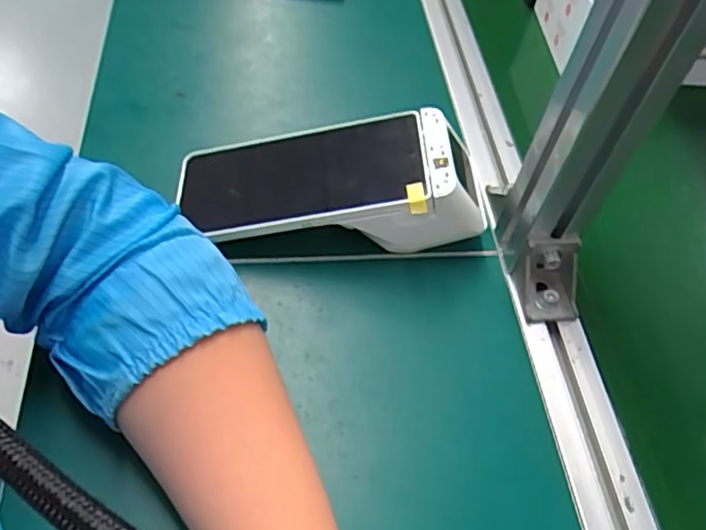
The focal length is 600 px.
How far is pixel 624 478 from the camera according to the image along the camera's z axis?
0.337 m

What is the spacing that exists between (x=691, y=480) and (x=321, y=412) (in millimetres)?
672

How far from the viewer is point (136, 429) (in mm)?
282

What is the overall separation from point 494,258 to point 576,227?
0.195 ft

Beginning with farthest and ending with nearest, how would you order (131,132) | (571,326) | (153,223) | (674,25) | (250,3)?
(250,3) → (131,132) → (571,326) → (153,223) → (674,25)

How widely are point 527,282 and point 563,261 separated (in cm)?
2.7

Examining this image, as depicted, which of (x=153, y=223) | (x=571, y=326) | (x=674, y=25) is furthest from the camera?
(x=571, y=326)

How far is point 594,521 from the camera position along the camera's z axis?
31.8 cm

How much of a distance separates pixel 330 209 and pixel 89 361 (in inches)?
6.25

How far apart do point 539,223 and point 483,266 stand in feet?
0.190

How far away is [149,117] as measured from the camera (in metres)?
0.482

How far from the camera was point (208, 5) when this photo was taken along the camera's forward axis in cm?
57.6

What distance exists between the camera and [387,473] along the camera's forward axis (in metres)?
0.324

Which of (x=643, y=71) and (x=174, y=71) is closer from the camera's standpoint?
(x=643, y=71)

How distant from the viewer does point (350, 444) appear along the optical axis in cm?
33.1

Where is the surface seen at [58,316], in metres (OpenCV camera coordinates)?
(-0.152, 0.027, 0.310)

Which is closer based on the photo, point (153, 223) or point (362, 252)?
point (153, 223)

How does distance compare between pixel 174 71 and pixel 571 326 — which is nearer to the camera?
pixel 571 326

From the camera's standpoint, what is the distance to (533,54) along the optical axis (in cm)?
66.3

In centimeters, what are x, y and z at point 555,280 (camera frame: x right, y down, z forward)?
(13.6, 1.0, 40.3)

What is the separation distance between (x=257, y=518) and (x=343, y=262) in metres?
0.192

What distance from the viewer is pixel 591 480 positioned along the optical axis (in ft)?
1.123

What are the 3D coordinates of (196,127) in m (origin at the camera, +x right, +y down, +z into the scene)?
(-0.124, -0.109, 0.476)
